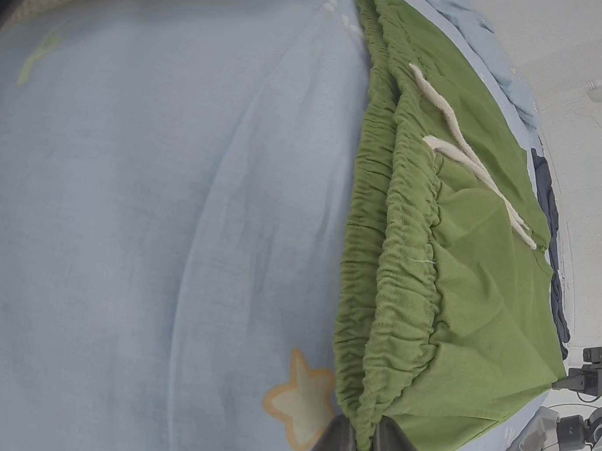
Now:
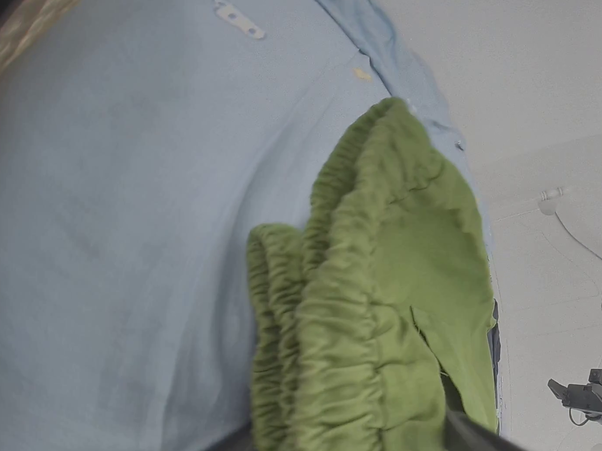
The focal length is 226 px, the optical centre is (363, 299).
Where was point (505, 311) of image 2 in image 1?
[564, 192]
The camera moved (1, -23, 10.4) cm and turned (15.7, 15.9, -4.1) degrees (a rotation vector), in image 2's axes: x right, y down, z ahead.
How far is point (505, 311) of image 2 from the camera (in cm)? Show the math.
Match in image 1: (564, 192)
Lens distortion: too large to triangulate
Estimated depth ~ 95.7 cm
